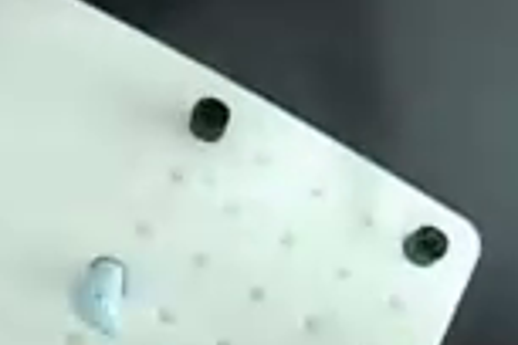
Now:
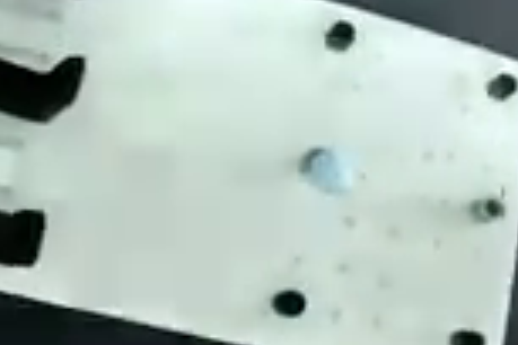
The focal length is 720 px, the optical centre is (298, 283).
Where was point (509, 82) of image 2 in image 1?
[437, 243]
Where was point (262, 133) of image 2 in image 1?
[55, 216]
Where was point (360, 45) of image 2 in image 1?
[233, 137]
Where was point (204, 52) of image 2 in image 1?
[25, 95]
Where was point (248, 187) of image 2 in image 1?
[9, 282]
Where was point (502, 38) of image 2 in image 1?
[450, 185]
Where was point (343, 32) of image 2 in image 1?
[214, 113]
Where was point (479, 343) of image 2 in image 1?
out of view
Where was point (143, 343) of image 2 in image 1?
out of view
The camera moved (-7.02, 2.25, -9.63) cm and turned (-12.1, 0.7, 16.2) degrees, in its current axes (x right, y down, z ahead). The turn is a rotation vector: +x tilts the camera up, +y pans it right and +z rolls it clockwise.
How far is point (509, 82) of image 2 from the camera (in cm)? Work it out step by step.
In image 1: (437, 243)
Lens distortion: too large to triangulate
Depth ≈ 31.6 cm
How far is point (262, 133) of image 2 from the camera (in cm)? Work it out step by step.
In image 1: (55, 216)
Lens distortion: too large to triangulate
Depth ≈ 29.8 cm
